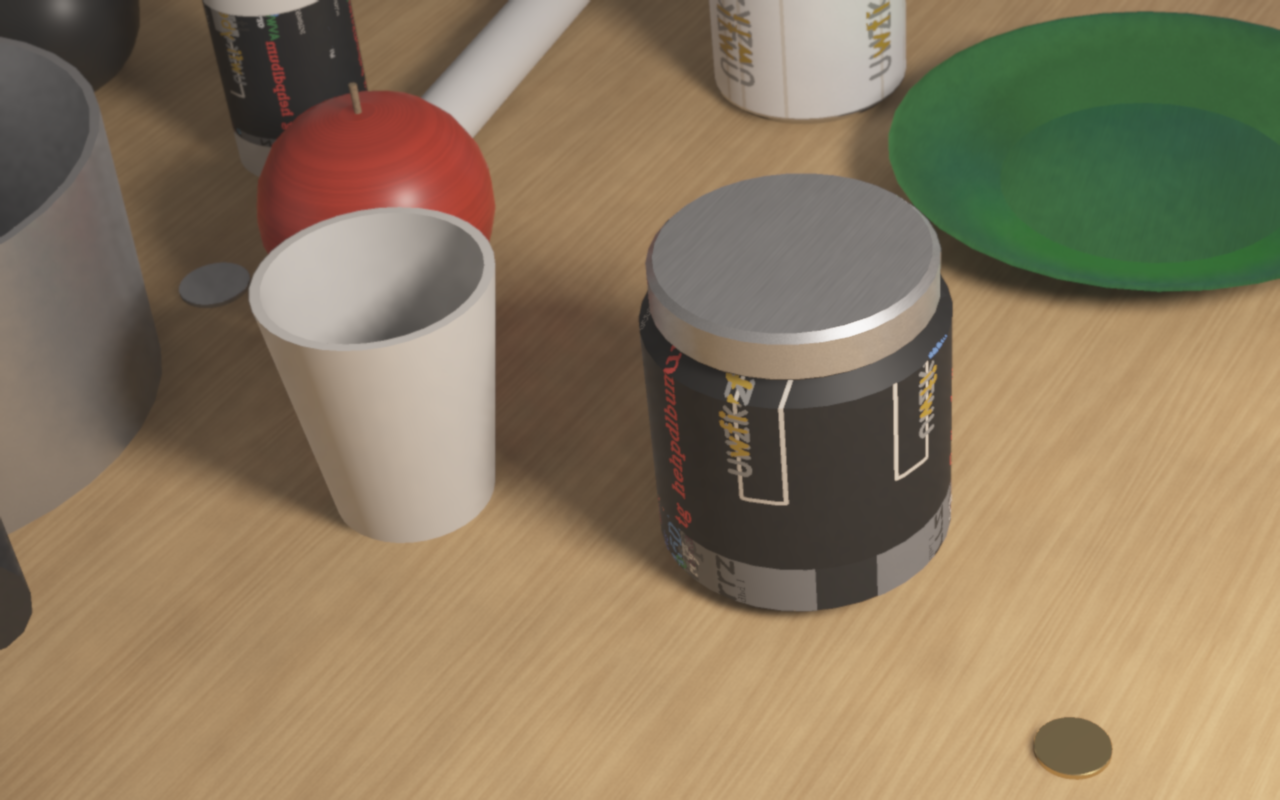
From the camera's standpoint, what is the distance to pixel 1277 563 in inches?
22.93

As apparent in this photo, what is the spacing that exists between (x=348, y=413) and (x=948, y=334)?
16.8 cm

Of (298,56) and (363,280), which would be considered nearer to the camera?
(363,280)

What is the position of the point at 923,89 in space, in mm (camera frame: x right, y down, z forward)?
(104, -114, 760)

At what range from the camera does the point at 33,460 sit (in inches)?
24.95

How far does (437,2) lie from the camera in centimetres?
89.1

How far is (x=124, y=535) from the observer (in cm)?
63.5

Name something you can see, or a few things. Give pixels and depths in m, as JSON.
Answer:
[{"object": "cup", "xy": [395, 395], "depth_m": 0.577}]

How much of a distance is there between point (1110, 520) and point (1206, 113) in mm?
223

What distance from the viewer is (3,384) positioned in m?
0.61

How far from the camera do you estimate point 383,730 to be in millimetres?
563

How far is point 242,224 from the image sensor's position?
767 mm

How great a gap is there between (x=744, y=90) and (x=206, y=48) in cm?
24.2

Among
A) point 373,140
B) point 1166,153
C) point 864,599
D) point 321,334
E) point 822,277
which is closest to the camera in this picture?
point 822,277

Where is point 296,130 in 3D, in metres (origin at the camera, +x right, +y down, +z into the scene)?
(-0.113, -0.088, 0.680)

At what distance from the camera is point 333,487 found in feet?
2.02

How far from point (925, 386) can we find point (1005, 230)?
0.17m

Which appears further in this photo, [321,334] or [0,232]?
[0,232]
